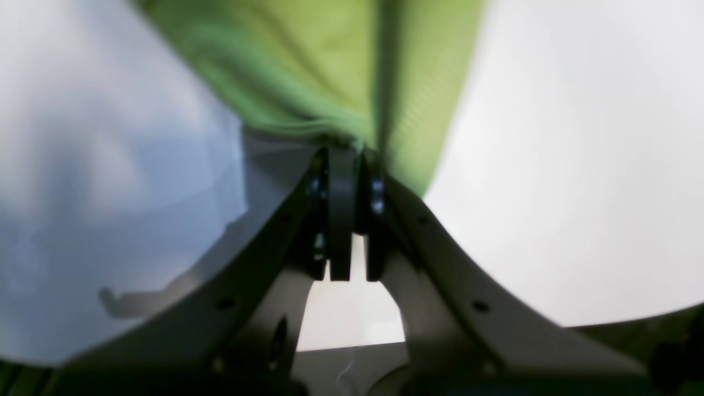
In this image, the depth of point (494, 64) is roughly 4.6 in.
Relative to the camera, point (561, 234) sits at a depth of 6.2 in.
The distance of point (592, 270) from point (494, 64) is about 5.5 in.
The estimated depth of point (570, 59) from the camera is 4.7 in.
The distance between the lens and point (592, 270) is 6.9 in.
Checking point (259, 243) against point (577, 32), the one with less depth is point (259, 243).
